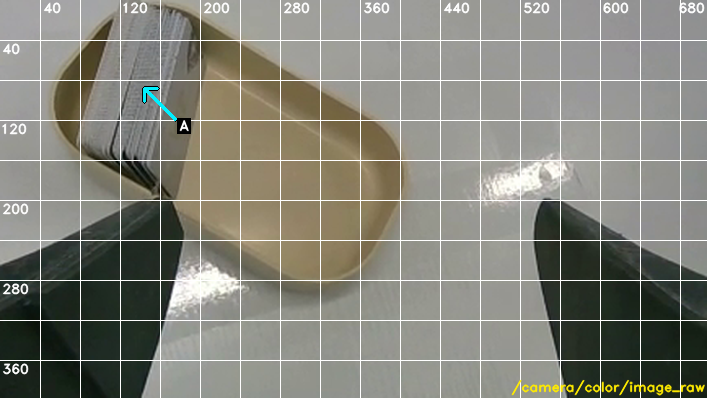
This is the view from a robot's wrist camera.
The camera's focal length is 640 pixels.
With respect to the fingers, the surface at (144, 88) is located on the left.
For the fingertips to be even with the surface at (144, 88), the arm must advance 13cm.
